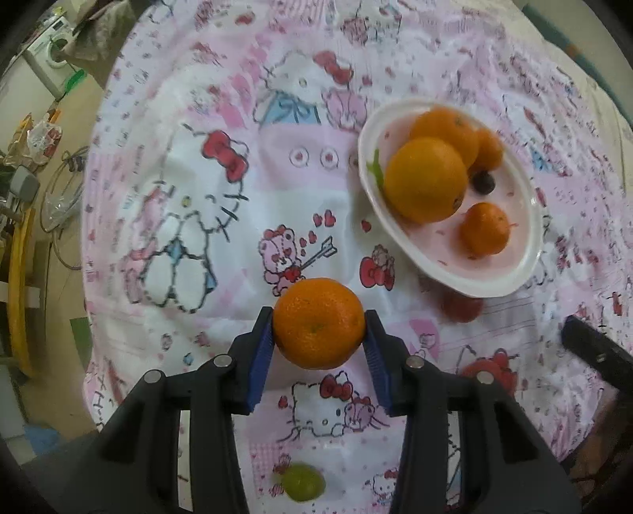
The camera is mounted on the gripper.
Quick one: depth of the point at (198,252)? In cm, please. 13.6 cm
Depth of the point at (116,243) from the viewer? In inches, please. 5.6 in
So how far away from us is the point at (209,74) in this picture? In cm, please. 17.0 cm
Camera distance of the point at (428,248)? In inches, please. 6.7 in
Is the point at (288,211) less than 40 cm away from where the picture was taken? yep
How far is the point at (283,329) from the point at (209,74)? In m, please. 0.234 m
